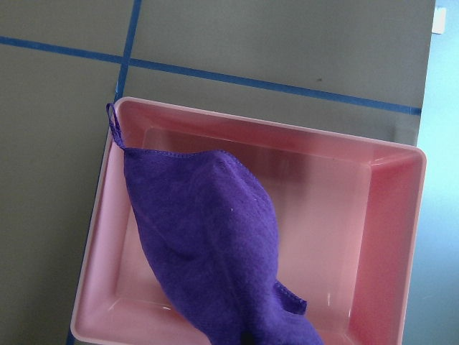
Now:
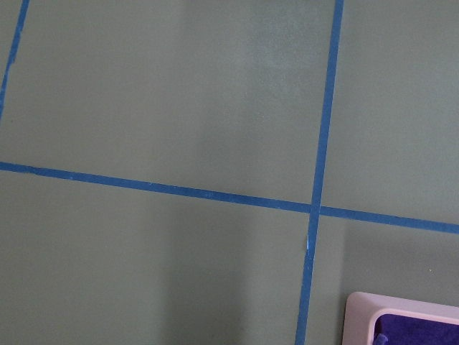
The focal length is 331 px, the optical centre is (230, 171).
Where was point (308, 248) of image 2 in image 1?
[117, 92]
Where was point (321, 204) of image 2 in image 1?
[131, 56]
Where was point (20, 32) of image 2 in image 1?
out of view
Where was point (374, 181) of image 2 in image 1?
[175, 39]
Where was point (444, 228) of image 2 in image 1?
[227, 79]
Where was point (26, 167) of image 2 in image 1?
out of view
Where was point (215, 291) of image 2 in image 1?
[37, 125]
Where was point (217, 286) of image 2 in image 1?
[39, 121]
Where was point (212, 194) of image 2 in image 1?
[38, 45]
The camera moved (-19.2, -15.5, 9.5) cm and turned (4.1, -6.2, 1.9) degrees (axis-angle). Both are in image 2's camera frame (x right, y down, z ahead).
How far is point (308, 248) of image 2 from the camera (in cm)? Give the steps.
Same point in image 1: (117, 92)
Lens distortion: small
Without the rotation = (117, 92) rotated by (-4.1, 6.2, -1.9) degrees = (155, 122)
Disparity in x = 155 - 308 = -153 px
Pixels from centre = 155 - 230 = -75 px
Depth = (focal length * move right - pixels from centre * move ahead) / disparity = (331 * (-19.2) - (-75) * 9.5) / (-153) = (-6355.2 - (-712.5)) / (-153) = -5642.7 / (-153) = 36.9 cm
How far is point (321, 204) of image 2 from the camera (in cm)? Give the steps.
Same point in image 1: (131, 56)
Lens distortion: small
Without the rotation = (131, 56) rotated by (-4.1, 6.2, -1.9) degrees = (167, 87)
Disparity in x = 167 - 321 = -154 px
Pixels from centre = 167 - 230 = -63 px
Depth = (focal length * move right - pixels from centre * move ahead) / disparity = (331 * (-19.2) - (-63) * 9.5) / (-154) = (-6355.2 - (-598.5)) / (-154) = -5756.7 / (-154) = 37.4 cm
